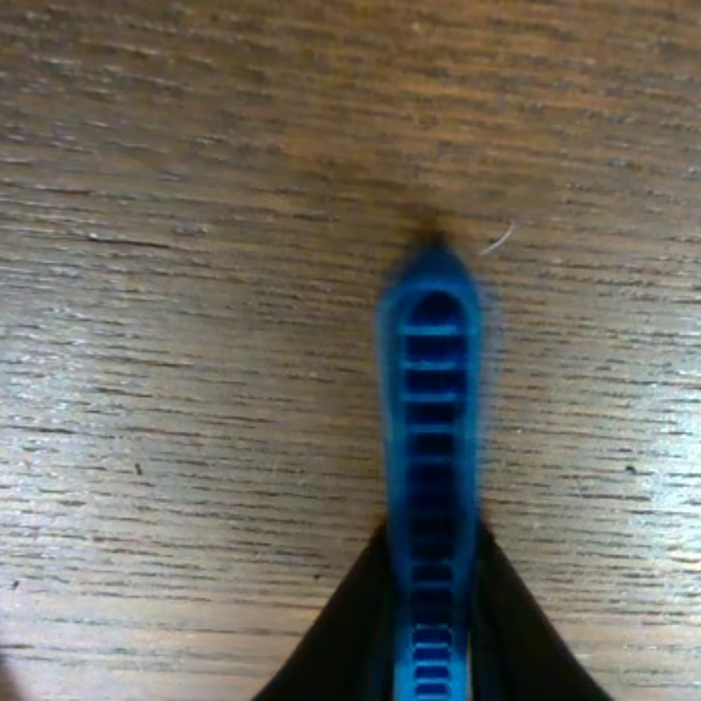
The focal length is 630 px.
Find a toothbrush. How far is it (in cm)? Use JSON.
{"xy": [429, 304], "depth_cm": 7.1}
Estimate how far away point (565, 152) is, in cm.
6.5
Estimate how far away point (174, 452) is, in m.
0.085
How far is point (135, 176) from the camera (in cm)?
6.6
